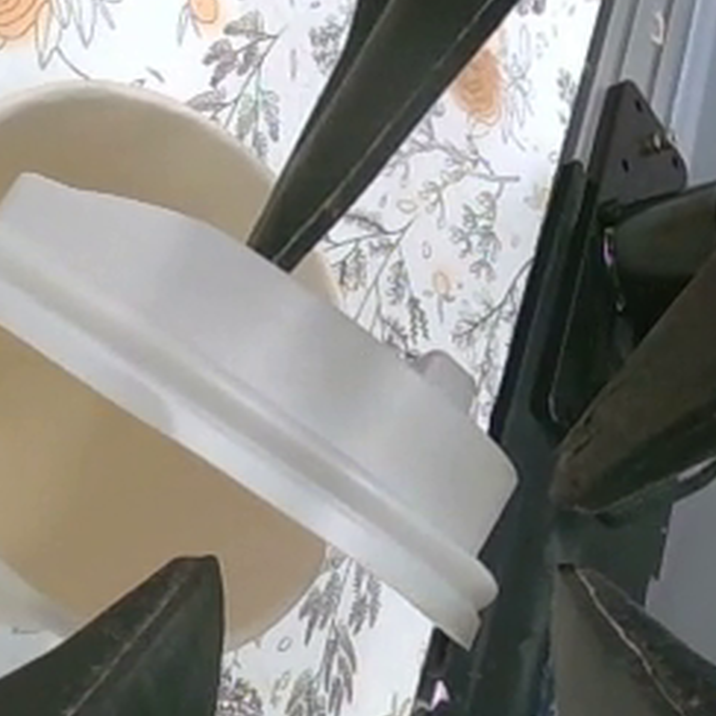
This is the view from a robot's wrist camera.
Which vertical rule-of-thirds line is the white lid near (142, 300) farther from: left or right?
=> Right
Between the white lid and the image centre, which has the larger pixel x-coordinate, the object or the centre?
=> The centre
